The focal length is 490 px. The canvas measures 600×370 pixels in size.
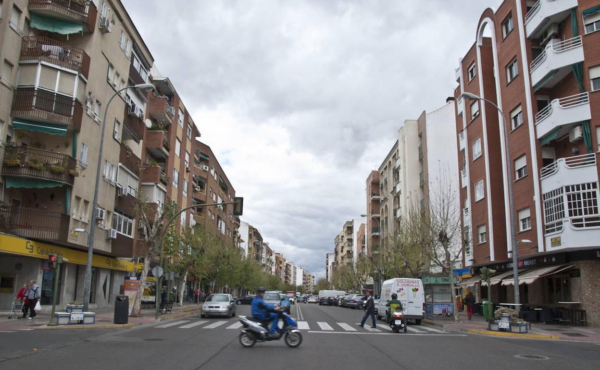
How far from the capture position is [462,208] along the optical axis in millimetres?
37781

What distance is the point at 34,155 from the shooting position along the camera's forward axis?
23.4 m

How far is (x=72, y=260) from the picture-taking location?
26.7 meters

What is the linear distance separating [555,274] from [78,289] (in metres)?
26.8

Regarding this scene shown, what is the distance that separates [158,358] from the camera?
10461 mm

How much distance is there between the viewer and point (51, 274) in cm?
2636

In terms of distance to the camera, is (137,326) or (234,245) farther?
(234,245)

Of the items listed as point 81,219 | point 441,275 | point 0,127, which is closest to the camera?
point 0,127

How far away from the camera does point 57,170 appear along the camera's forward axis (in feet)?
77.1

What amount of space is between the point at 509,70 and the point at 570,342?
18.2 metres

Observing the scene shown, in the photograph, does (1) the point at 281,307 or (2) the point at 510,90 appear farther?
(2) the point at 510,90

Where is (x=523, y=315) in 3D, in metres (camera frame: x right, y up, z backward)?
(11.47, -6.69, -24.92)

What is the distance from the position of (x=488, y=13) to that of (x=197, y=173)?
36530 mm

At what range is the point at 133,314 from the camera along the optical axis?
23984mm

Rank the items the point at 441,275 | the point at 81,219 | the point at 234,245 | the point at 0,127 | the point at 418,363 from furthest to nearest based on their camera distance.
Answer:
the point at 234,245
the point at 441,275
the point at 81,219
the point at 0,127
the point at 418,363

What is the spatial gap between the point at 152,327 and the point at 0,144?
442 inches

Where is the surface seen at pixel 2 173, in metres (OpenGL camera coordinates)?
(-13.63, 0.52, -22.27)

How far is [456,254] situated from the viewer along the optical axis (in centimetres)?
4269

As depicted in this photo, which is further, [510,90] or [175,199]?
[175,199]

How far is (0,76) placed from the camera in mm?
22031

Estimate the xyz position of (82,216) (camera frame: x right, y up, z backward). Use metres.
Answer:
(-12.03, -1.74, -26.95)

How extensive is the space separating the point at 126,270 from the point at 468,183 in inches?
1023

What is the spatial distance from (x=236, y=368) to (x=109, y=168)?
24.2 meters
